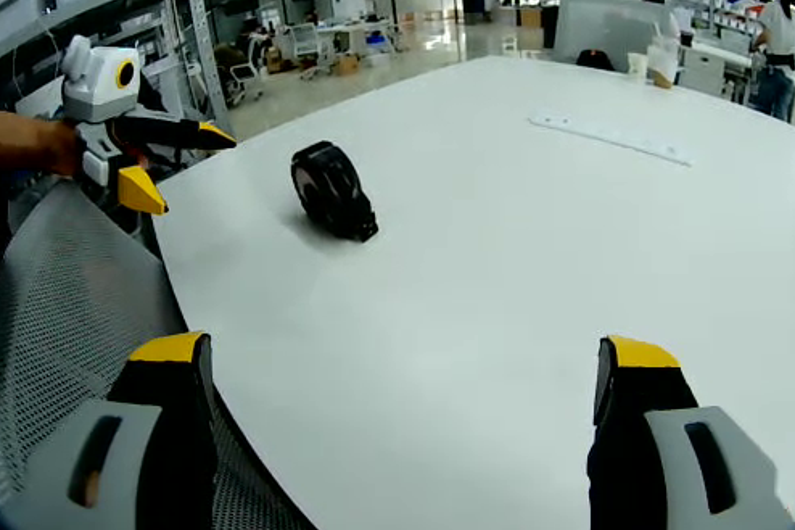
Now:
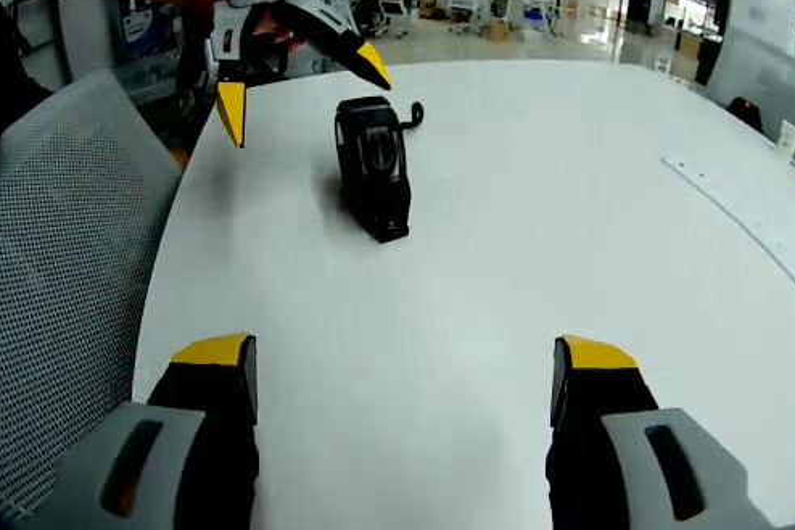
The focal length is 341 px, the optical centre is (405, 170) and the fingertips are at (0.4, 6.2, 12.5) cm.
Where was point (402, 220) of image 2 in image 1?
[371, 220]
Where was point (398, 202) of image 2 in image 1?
[363, 209]
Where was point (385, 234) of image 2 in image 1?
[364, 234]
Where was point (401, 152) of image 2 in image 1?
[354, 174]
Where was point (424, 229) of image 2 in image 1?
[387, 224]
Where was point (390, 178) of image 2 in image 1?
[352, 195]
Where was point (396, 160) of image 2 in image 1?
[354, 180]
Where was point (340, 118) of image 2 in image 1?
[300, 165]
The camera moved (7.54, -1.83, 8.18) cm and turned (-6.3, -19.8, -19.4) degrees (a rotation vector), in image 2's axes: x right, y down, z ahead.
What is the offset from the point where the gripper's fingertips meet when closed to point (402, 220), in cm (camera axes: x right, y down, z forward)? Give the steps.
In image 1: (371, 220)
Lens distortion: small
Corrected for the turn = (371, 220) rotated by (6.3, 19.8, 19.4) degrees = (480, 189)
Disparity in x = 480 - 402 = 78 px
Pixels from centre = 480 - 405 = 75 px
Depth = (focal length · move right - pixels from centre · move ahead) / disparity = (341 · 7.54 - 75 · 8.18) / 78 = (2571.14 - 613.5) / 78 = 1957.64 / 78 = 25.1 cm
Right of the camera = (x - centre x) · depth / focal length = (402 - 405) · 25.1 / 341 = -0.2 cm
Down from the camera = (y - centre y) · depth / focal length = (220 - 170) · 25.1 / 341 = 3.7 cm
From the fingertips = (right, down, depth) - fingertips = (-0.2, 3.7, 25.1) - (0.4, 6.2, 12.5) = (-0.6, -2.5, 12.6) cm
Would the fingertips close on that exact spot? no
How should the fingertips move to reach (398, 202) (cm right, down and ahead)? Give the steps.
In image 1: (363, 209)
Lens distortion: small
Corrected for the turn = (363, 209) rotated by (6.3, 19.8, 19.4) degrees = (476, 176)
Disparity in x = 476 - 398 = 78 px
Pixels from centre = 476 - 405 = 71 px
Depth = (focal length · move right - pixels from centre · move ahead) / disparity = (341 · 7.54 - 71 · 8.18) / 78 = (2571.14 - 580.78) / 78 = 1990.36 / 78 = 25.5 cm
Right of the camera = (x - centre x) · depth / focal length = (398 - 405) · 25.5 / 341 = -0.5 cm
Down from the camera = (y - centre y) · depth / focal length = (202 - 170) · 25.5 / 341 = 2.4 cm
From the fingertips = (right, down, depth) - fingertips = (-0.5, 2.4, 25.5) - (0.4, 6.2, 12.5) = (-0.9, -3.8, 13.0) cm
Would the fingertips close on that exact spot? no
